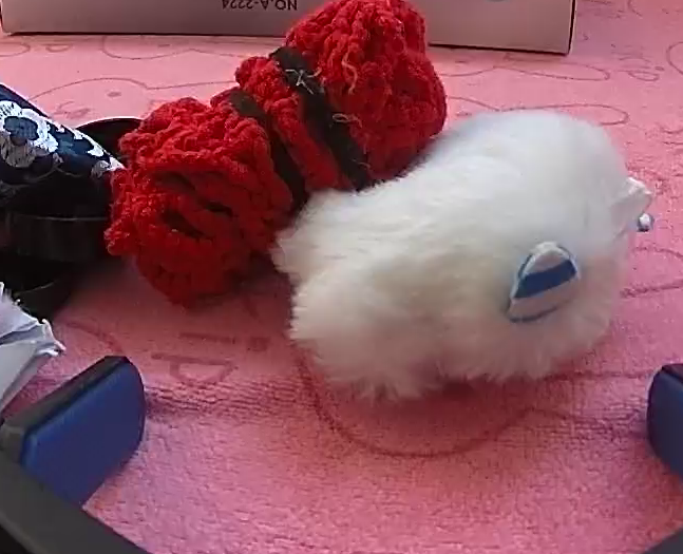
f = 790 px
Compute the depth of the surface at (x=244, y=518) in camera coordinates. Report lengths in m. Maybe 0.137 meters.
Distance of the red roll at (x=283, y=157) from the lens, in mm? The depth is 174 millimeters.
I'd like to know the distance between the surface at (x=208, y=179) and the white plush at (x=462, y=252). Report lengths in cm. I'd say 6.1 centimeters.
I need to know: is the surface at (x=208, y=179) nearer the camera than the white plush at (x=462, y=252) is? No
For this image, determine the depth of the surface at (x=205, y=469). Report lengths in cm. 14.7 centimeters, roughly.
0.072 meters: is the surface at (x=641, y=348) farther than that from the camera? Yes
